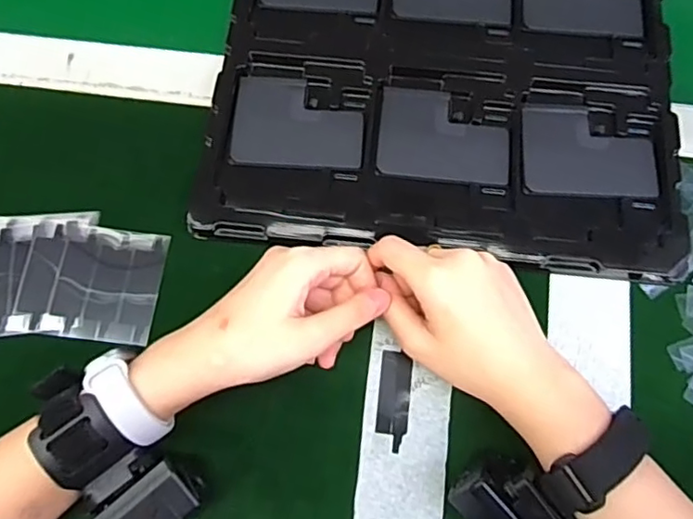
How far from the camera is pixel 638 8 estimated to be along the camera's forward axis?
43.3cm

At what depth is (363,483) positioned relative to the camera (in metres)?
0.364

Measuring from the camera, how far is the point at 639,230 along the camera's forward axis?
386 millimetres

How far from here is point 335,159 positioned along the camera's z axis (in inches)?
15.90

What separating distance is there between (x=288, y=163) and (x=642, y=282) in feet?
0.814

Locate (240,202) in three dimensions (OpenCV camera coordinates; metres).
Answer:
(-0.069, -0.039, 0.395)

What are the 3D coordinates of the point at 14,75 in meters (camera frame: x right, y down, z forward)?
(-0.243, -0.136, 0.433)

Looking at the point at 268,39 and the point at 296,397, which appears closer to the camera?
the point at 296,397

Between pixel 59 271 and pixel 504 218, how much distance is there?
28.8 cm

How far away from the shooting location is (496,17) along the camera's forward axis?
1.427ft

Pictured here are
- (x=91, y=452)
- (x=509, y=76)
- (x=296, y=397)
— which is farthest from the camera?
(x=509, y=76)

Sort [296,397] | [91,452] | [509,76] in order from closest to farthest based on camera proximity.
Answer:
1. [91,452]
2. [296,397]
3. [509,76]

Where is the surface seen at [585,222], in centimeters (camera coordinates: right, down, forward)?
(16.0, -2.6, 39.1)

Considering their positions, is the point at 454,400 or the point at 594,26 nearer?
the point at 454,400

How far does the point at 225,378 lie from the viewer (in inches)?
12.61

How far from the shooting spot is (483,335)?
325 millimetres

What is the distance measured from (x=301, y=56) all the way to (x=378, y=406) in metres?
0.249

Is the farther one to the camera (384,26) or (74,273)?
(384,26)

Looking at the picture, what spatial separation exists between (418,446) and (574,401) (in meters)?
0.097

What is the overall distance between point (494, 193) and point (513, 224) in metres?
0.028

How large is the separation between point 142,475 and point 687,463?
0.313 metres

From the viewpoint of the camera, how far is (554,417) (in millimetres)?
317

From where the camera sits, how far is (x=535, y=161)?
1.314ft
